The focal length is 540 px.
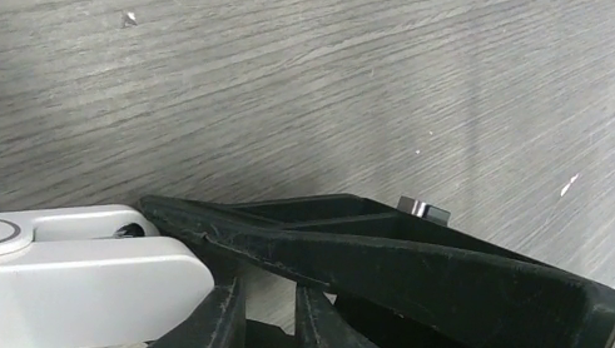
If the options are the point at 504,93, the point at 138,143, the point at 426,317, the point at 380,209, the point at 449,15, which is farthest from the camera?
the point at 504,93

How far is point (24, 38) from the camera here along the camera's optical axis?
0.13 m

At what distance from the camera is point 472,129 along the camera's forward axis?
282 millimetres

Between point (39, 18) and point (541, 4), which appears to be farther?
point (541, 4)

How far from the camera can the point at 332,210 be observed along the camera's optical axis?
18.3 centimetres

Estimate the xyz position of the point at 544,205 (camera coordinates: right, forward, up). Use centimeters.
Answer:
(15.5, 36.4, -2.2)

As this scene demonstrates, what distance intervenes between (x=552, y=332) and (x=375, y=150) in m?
0.13

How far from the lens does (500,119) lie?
0.979 feet

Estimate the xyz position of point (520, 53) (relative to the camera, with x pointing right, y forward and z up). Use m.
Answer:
(0.111, 0.296, 0.063)

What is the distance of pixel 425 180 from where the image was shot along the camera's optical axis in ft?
0.86

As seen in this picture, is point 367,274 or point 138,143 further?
point 138,143

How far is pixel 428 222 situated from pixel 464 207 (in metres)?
0.13

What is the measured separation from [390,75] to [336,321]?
143mm

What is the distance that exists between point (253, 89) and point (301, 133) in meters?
0.03

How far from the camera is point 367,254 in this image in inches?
5.37

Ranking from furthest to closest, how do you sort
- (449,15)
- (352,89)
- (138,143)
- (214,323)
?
1. (449,15)
2. (352,89)
3. (138,143)
4. (214,323)

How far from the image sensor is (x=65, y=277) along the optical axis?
0.382 feet

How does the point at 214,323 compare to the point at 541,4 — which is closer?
the point at 214,323

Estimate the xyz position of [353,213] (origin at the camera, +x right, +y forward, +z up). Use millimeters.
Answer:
(16, 186, -14)

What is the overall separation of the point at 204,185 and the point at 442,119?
0.13 metres

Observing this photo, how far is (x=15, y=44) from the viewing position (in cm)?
12.9

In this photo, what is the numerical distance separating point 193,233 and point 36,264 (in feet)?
0.15

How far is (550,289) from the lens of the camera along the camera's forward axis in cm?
11.5
